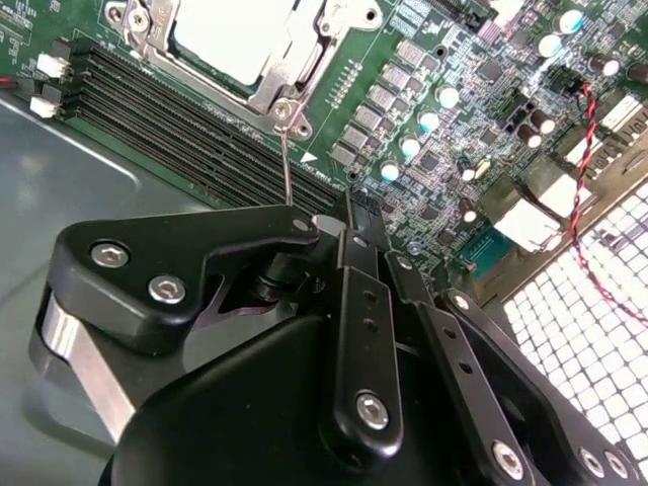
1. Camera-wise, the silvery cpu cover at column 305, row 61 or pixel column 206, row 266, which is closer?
Pixel column 206, row 266, I think.
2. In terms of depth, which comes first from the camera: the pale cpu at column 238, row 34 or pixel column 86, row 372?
Pixel column 86, row 372 is closer to the camera.
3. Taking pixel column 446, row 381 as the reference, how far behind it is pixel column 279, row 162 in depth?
0.117 m behind.
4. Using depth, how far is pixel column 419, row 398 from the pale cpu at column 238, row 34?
The distance is about 0.151 m.
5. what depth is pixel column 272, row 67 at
0.167 m, roughly.
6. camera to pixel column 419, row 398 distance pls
Maybe 0.081 m.
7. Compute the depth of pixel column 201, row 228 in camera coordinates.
The depth is 0.093 m.
